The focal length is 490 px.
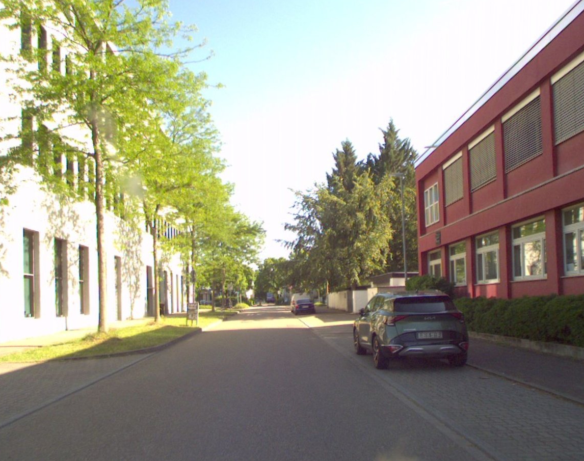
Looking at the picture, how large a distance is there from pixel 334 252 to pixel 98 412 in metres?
34.0

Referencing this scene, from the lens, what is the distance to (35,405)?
7.13m

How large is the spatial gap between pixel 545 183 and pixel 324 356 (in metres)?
8.15

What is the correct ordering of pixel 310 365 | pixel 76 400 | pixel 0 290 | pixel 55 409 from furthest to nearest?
pixel 0 290 → pixel 310 365 → pixel 76 400 → pixel 55 409

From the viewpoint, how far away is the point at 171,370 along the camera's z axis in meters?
10.3

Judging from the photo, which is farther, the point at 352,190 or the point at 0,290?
the point at 352,190

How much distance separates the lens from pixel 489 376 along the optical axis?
8847 millimetres

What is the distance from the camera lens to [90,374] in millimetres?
10060

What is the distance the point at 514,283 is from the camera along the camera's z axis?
17020 mm

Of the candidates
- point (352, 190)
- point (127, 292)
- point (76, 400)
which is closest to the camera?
point (76, 400)

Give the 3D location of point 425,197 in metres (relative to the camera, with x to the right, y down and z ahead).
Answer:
(6.92, -1.58, 26.50)

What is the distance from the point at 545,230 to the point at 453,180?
784cm

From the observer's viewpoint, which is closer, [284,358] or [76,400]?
[76,400]

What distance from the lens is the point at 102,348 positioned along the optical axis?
14.2m

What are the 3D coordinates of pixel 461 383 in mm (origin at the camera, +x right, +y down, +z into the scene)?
(2866, 2573, 8262)

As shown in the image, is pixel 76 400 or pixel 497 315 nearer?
pixel 76 400

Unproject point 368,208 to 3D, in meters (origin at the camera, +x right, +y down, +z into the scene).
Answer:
(5.92, -1.55, 39.36)

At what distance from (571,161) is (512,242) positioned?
156 inches

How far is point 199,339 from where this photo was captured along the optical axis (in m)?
18.9

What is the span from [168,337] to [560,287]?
12.8 meters

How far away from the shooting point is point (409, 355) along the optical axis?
32.8 ft

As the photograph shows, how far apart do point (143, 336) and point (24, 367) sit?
21.0ft

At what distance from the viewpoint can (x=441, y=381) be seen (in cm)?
848
